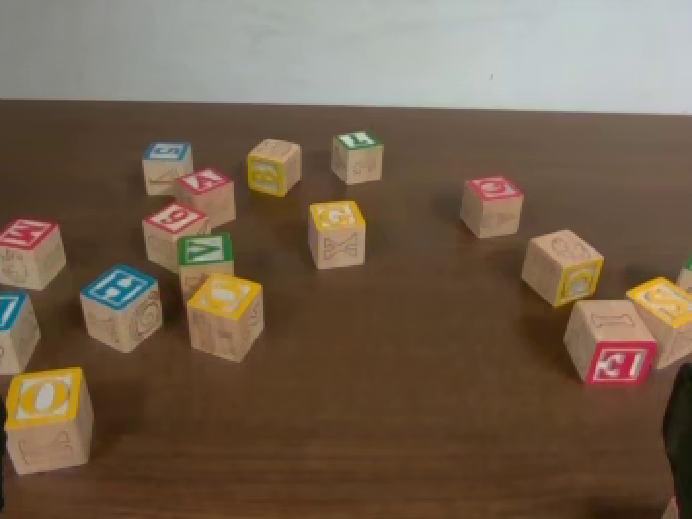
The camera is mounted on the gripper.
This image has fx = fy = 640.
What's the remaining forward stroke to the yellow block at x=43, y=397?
around 13.4 cm
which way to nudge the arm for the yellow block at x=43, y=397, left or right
left
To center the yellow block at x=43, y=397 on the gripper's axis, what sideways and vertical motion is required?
11.6 cm to the left, 12.7 cm down
